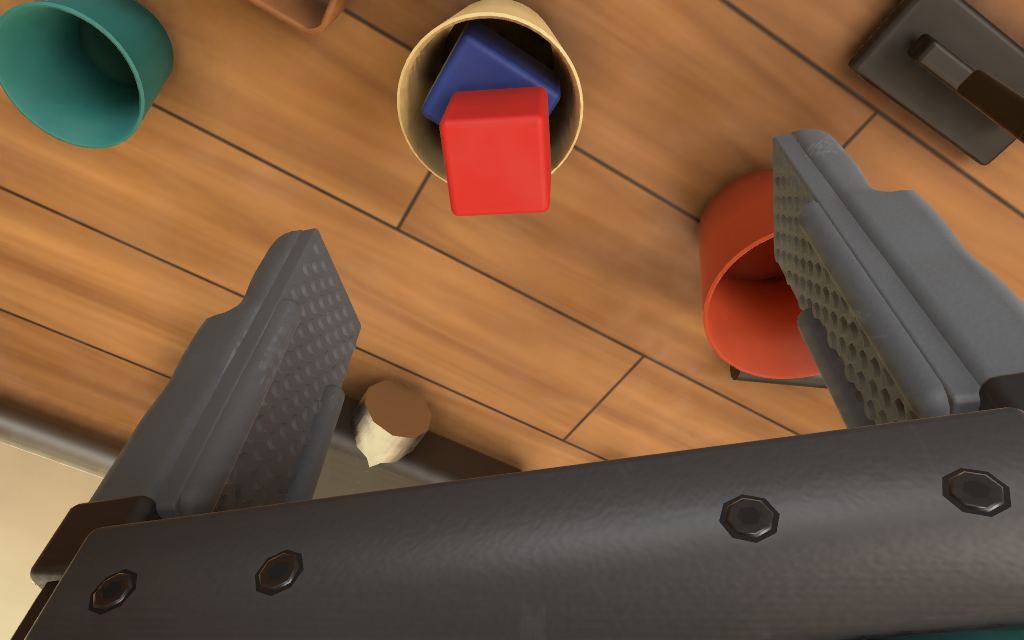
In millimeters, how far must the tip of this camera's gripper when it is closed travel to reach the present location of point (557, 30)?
310

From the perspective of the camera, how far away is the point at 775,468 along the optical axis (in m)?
0.063

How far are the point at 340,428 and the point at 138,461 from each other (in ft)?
1.584

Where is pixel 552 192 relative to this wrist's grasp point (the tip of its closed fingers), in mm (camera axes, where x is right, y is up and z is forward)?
(21, 71, 332)

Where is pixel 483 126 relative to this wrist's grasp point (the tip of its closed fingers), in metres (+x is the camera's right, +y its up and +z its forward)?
(-0.021, 0.072, 0.172)

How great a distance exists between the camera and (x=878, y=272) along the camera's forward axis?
0.097m

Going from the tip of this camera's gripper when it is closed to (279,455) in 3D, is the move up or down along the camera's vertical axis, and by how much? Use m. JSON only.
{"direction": "down", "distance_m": 0.040}

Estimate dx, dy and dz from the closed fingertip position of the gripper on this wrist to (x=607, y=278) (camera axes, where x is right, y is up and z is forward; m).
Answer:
(0.064, 0.014, 0.374)

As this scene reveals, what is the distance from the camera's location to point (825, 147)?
0.127 meters

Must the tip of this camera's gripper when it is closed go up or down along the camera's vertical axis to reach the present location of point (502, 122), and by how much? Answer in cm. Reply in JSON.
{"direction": "up", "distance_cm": 7.4}

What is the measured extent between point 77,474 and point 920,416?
2261mm

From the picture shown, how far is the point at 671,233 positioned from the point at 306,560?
1.516 ft

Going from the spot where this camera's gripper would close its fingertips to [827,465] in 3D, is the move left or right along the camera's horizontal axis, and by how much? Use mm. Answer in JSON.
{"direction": "right", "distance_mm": 20}

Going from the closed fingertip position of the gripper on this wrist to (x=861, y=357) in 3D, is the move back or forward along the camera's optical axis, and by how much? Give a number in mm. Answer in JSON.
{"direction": "back", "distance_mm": 49}

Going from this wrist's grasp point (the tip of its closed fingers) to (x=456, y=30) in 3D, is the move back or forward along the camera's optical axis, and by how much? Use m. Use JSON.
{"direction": "forward", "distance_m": 0.265}

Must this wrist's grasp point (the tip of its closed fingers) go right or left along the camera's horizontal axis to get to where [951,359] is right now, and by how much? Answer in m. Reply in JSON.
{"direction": "right", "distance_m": 0.044}

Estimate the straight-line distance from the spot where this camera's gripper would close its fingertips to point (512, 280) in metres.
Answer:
0.379

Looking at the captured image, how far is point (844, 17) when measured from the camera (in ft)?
1.341

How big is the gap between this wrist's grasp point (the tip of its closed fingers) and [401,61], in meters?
0.325

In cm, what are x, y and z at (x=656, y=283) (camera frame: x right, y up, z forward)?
(10.9, 2.7, 52.7)
